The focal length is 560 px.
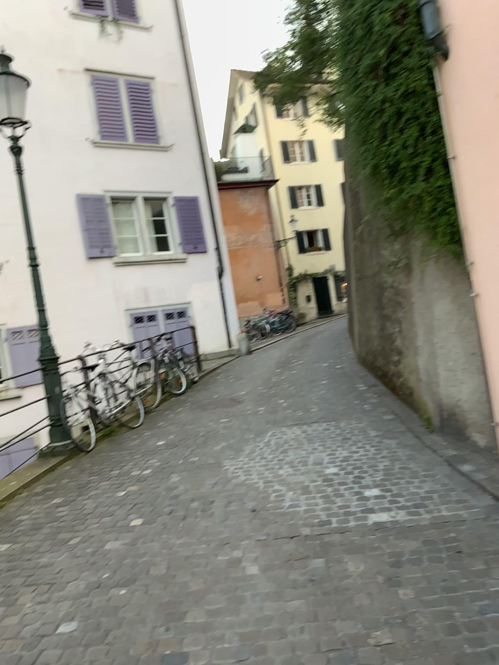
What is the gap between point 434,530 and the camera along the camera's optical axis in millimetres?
3168

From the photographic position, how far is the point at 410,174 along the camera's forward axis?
14.4ft

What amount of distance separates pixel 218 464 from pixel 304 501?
1218 mm

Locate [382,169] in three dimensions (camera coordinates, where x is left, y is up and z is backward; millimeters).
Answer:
(-1075, 1322, -4555)

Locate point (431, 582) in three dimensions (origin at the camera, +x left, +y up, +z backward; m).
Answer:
(-0.86, -1.20, -2.66)

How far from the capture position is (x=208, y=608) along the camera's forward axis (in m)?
2.69

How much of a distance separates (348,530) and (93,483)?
2476mm

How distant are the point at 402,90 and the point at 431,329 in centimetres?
193

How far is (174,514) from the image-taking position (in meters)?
3.89

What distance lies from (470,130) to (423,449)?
2.44 m

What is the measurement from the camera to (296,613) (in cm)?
256

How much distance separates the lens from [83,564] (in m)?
3.31

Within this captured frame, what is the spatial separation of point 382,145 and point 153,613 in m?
3.66

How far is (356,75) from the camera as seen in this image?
440 cm

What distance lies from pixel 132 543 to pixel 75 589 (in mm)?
542

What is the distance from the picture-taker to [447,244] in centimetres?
422

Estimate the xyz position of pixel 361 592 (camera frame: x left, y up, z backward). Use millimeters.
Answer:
(-526, -1244, -2648)

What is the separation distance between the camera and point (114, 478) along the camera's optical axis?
490 centimetres
